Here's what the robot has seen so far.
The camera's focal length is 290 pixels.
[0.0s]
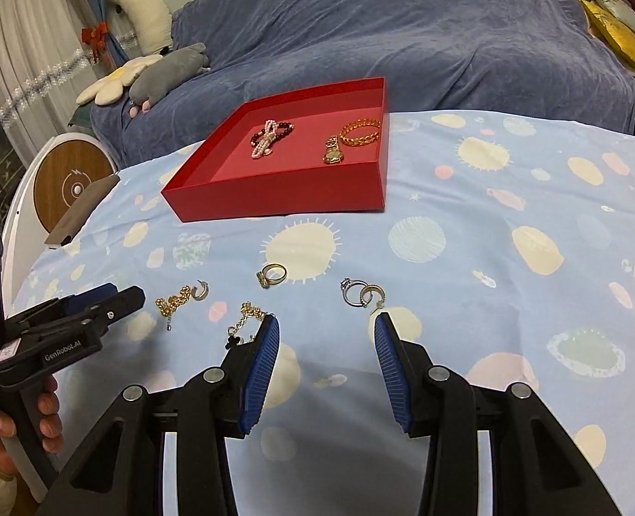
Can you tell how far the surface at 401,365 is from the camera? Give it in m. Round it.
Around 0.08 m
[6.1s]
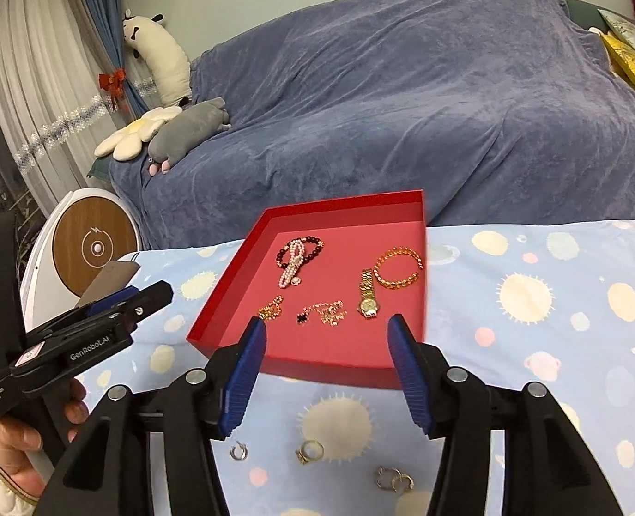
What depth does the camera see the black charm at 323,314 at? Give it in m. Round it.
Around 0.31 m
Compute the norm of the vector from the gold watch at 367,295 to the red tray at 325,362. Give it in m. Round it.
Around 0.11 m
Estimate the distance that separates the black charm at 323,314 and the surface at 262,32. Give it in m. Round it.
Around 1.45 m
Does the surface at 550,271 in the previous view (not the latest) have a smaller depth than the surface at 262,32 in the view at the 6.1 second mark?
Yes
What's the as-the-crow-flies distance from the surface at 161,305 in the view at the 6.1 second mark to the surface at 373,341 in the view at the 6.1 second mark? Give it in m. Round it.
Around 0.19 m
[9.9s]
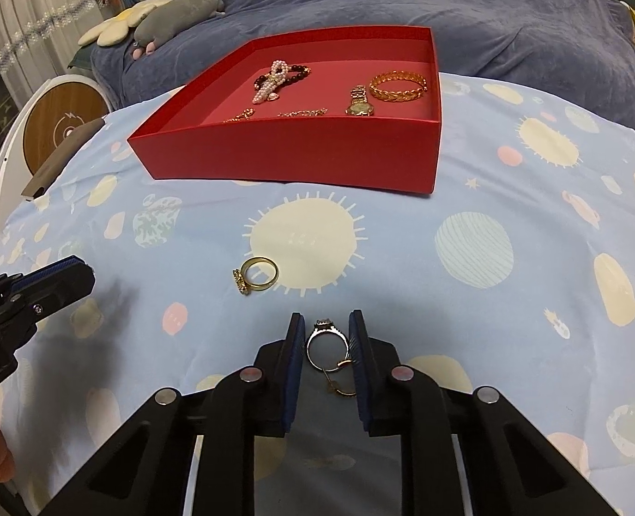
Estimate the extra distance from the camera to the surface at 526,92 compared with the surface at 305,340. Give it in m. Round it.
Around 0.09 m
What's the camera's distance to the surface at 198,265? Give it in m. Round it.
Around 0.16 m
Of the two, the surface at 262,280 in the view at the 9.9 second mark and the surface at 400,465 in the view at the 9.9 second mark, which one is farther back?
The surface at 262,280 in the view at the 9.9 second mark
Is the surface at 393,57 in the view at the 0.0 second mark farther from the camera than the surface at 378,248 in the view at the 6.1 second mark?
Yes
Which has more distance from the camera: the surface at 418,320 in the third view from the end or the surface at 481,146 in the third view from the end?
The surface at 481,146 in the third view from the end
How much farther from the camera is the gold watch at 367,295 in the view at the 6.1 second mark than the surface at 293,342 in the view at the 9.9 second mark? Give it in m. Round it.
0.20 m
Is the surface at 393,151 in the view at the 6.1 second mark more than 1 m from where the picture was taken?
No
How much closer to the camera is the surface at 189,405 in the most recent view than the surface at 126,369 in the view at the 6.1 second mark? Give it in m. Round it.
0.26 m
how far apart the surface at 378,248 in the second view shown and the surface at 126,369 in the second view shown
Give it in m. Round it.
Around 0.40 m
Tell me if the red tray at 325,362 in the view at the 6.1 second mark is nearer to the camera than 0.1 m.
No
